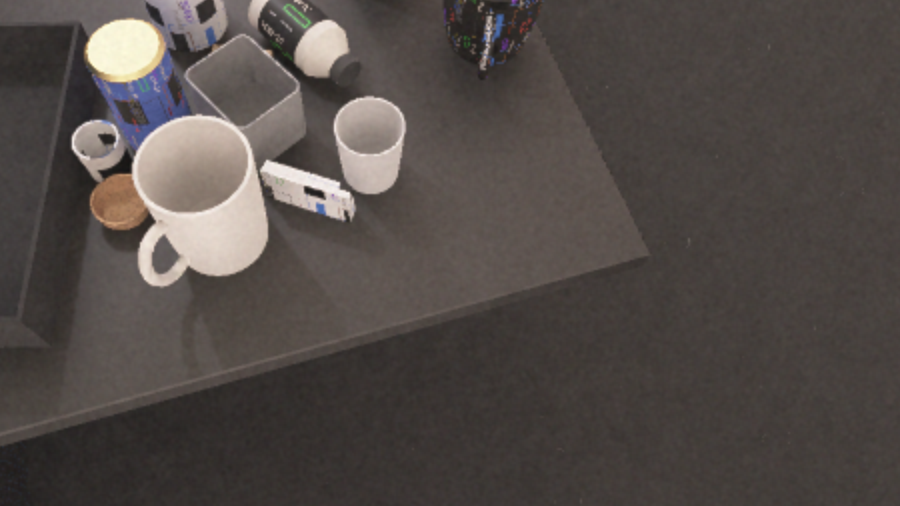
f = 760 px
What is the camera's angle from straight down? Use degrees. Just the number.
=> 26
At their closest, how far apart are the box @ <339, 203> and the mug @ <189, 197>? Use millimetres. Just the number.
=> 10
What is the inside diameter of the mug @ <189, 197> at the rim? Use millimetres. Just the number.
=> 85
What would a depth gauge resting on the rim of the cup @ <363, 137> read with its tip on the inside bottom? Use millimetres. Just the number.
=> 66
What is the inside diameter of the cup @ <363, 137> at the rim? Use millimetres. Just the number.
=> 58
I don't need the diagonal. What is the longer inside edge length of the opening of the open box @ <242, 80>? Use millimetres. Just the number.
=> 82
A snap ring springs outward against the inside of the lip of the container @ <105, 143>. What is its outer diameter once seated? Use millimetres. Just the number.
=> 37
